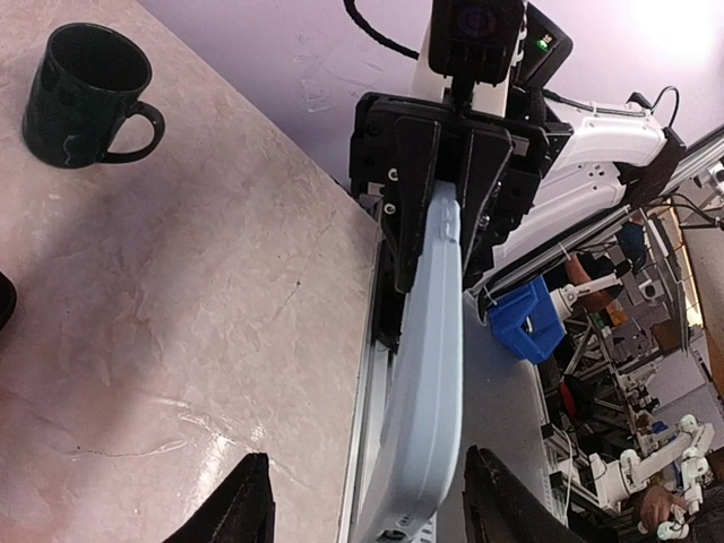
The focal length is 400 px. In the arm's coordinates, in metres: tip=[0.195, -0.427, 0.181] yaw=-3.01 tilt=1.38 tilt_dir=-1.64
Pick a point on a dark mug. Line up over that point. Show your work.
Dark mug: pixel (94, 74)
Going straight down, the gripper lands at: (149, 520)
Offset right in the image ≈ -0.194 m
Offset up in the image ≈ 0.258 m
Image right, in the arm's axes = (cos(yaw), sin(yaw)) = (cos(-3.01), sin(-3.01)) = (-0.991, -0.131)
Image up, in the arm's axes = (-sin(yaw), cos(yaw)) = (0.131, -0.991)
Move = offset right · image right + offset up · image up = -0.194 · (-0.991, -0.131) + 0.258 · (0.131, -0.991) = (0.226, -0.230) m
Target = tip + move = (0.195, -0.427) + (0.226, -0.230) = (0.421, -0.657) m
Length of the move = √(0.226² + (-0.230)²) = 0.322 m
Lined up before the move (within 0.02 m)? 0.322 ≥ 0.02, so no
